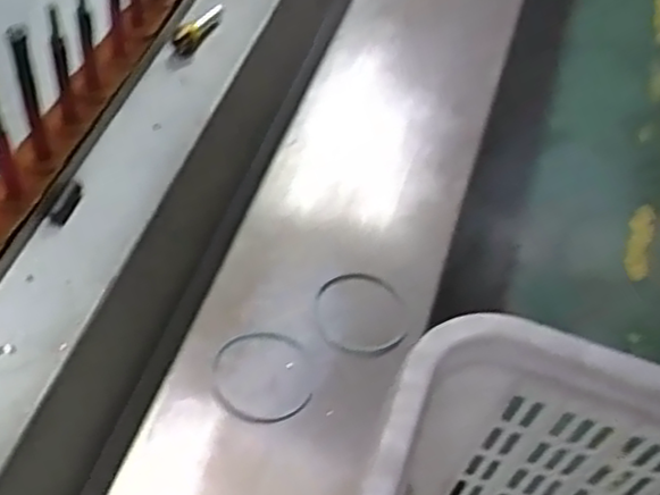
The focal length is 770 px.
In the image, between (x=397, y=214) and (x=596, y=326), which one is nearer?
(x=397, y=214)

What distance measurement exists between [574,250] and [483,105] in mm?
574

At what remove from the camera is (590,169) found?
150.0 centimetres

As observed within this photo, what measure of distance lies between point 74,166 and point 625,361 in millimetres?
521

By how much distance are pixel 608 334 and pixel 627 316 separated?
2.28 inches

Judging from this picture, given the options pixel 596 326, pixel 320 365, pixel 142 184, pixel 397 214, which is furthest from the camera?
pixel 596 326

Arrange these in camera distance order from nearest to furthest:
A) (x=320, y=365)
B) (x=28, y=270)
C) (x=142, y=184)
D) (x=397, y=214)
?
(x=28, y=270)
(x=142, y=184)
(x=320, y=365)
(x=397, y=214)

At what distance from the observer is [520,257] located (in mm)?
1569

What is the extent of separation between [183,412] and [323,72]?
1.718 feet

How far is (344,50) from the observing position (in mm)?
1083

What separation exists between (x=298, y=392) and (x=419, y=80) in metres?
0.456

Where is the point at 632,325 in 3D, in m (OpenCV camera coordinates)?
(0.532, 0.142, 1.441)

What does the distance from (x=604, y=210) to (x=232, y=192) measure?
0.846 meters

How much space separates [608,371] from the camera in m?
0.694

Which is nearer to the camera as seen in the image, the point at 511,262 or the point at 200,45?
the point at 200,45

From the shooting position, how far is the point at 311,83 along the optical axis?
1.073m

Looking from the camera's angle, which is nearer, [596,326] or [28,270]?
[28,270]

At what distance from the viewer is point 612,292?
1449 mm

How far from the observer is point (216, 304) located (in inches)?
33.66

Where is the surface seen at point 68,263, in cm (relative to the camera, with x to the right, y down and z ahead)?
(-22.5, 1.4, 64.7)

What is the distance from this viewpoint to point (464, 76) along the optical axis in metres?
1.029

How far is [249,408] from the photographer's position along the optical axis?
0.789 meters

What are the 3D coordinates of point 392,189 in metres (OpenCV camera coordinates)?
(0.073, -0.069, 0.962)
